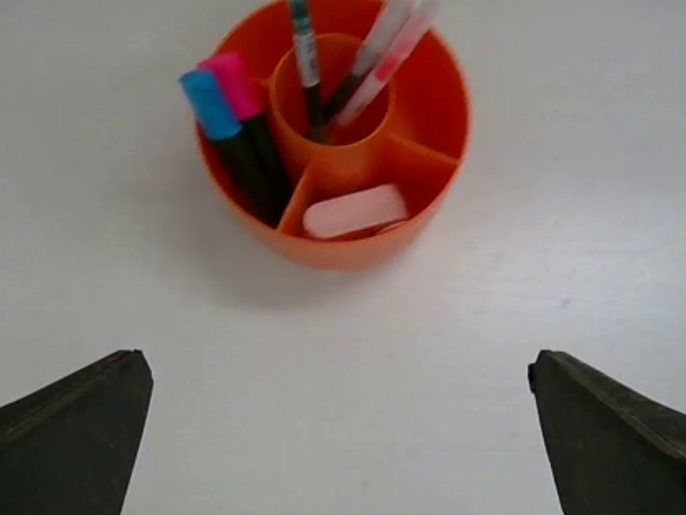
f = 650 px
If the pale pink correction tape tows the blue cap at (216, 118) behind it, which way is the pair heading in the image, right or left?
right
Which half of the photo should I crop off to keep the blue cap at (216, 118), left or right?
right
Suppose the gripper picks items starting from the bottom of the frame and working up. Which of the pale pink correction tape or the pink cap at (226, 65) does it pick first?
the pale pink correction tape
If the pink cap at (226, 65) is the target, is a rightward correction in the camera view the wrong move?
yes
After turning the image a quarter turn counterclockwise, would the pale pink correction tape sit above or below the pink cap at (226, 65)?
above
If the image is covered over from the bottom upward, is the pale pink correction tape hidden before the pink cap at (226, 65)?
yes
